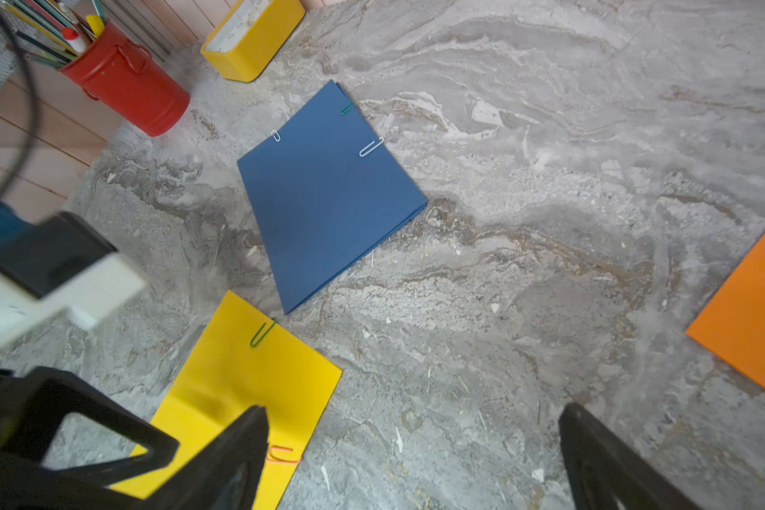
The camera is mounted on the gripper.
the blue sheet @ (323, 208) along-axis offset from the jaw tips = 222 mm
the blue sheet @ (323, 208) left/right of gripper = Left
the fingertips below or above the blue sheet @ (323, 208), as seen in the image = Below
